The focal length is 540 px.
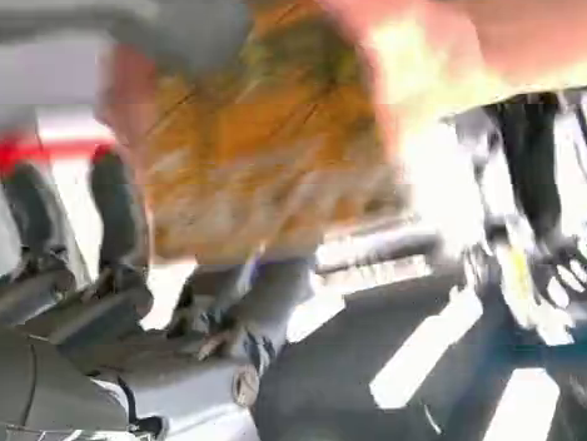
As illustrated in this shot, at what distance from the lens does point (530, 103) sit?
1.764m

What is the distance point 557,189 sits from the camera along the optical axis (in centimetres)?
170.1

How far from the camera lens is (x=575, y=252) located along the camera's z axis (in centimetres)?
178.0

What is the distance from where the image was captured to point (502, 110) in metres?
1.738

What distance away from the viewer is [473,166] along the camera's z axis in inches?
66.21

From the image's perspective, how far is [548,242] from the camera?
5.602ft

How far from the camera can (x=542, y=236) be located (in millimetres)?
1675
